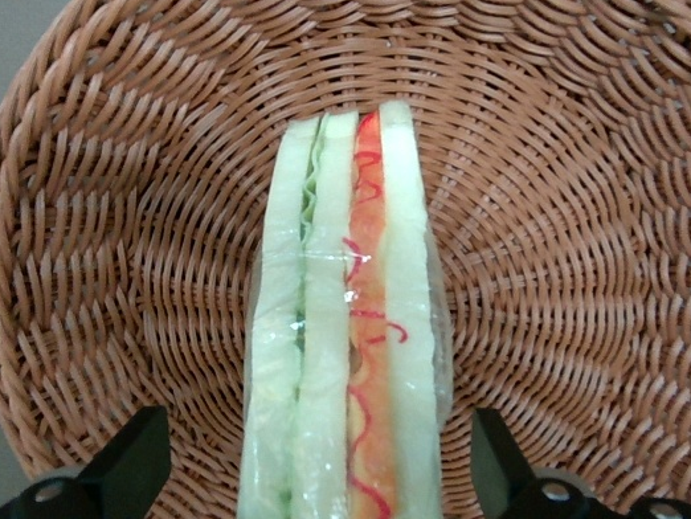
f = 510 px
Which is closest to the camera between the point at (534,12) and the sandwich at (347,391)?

The sandwich at (347,391).

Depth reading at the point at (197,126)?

205 mm.

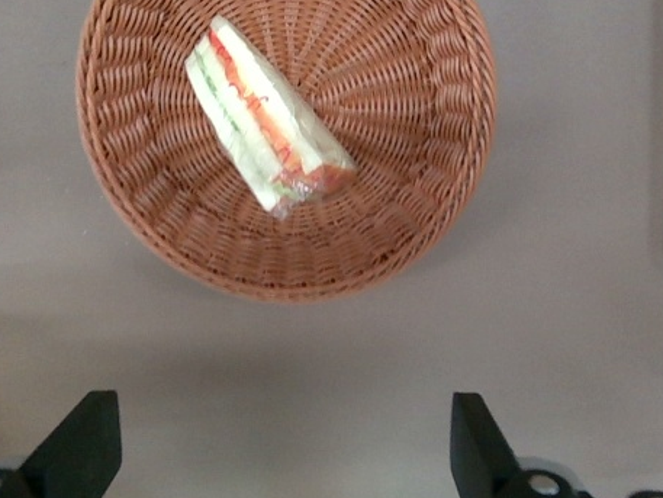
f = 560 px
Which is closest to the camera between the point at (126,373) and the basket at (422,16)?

The basket at (422,16).

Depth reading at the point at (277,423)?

553 mm.

